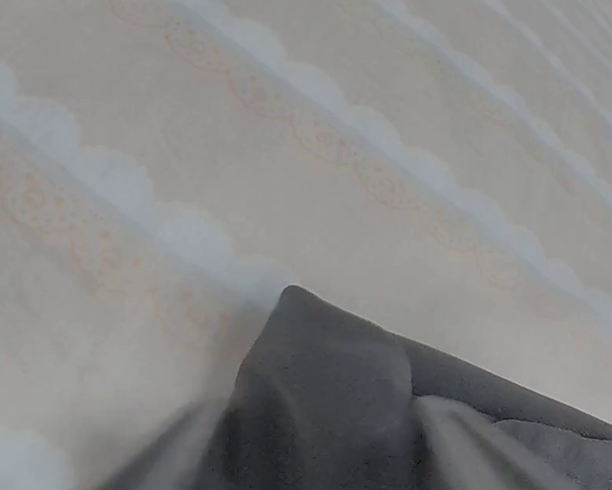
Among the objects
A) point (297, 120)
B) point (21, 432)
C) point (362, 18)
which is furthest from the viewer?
point (362, 18)

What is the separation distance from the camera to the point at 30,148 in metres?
0.107

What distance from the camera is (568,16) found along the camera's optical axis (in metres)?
0.269

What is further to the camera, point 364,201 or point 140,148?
point 364,201

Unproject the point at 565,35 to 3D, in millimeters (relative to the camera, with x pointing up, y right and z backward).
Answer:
(157, 199, -254)

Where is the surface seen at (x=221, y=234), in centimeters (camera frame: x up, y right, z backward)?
(0.3, -2.5, -12.3)

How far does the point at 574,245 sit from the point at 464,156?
3.00 inches

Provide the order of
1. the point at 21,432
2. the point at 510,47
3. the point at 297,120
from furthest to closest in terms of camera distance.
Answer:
1. the point at 510,47
2. the point at 297,120
3. the point at 21,432

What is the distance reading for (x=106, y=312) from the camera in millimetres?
105

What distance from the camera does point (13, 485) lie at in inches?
3.29

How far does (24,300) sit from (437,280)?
13.2 cm

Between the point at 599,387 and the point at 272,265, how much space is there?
163mm

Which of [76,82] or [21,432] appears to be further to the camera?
[76,82]

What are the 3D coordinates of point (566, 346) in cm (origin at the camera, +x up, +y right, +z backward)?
(-4.7, 11.4, -16.0)

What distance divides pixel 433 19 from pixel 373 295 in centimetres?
15.5

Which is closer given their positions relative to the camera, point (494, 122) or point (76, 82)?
point (76, 82)

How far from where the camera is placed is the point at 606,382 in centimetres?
16.5

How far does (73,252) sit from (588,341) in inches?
8.25

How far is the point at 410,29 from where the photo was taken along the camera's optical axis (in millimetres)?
182

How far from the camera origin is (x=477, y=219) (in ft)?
0.528

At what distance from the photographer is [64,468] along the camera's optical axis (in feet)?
0.295

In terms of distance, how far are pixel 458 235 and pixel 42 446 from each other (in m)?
0.152

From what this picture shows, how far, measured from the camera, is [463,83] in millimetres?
184
